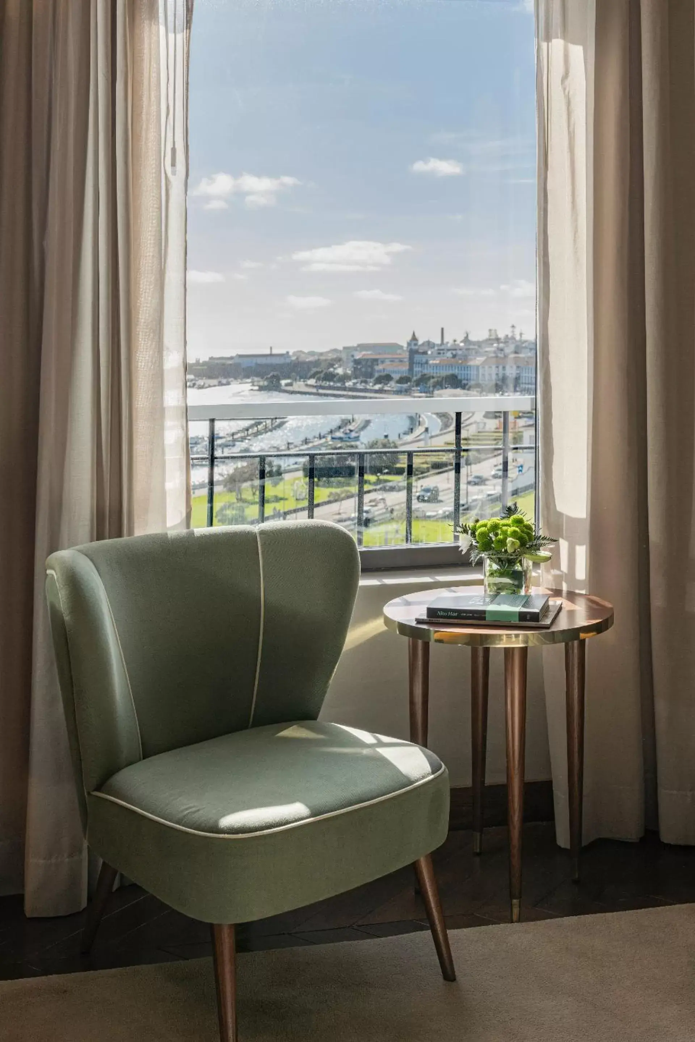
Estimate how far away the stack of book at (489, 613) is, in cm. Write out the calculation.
Endpoints: (425, 610), (559, 612)
Real size ≈ 30.3 cm
Size in the image = √((559 - 425)² + (612 - 610)²) = 134 px
Focal length ≈ 1020 px
Distance = focal length · real size / size in the image = 1020 · 30.3 / 134 = 230.6 cm
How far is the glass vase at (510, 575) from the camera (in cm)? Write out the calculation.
Endpoints: (483, 574), (531, 574)
Real size ≈ 11.8 cm
Size in the image = 531 - 483 = 48 px
Distance = focal length · real size / size in the image = 1020 · 11.8 / 48 = 250.8 cm
